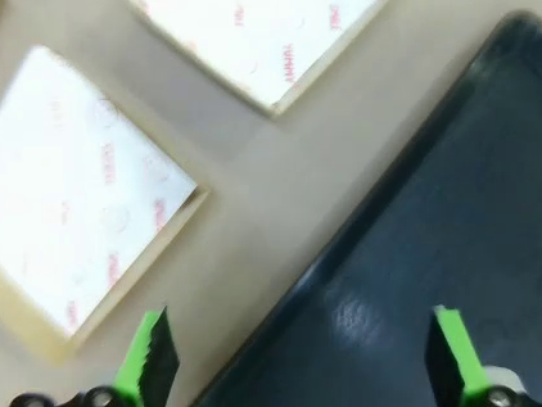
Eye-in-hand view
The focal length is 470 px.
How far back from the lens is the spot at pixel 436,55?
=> That's 0.287 meters.
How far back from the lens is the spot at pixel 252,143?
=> That's 0.277 meters.
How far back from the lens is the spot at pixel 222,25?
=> That's 0.278 meters.
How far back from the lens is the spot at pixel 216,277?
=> That's 0.274 meters.
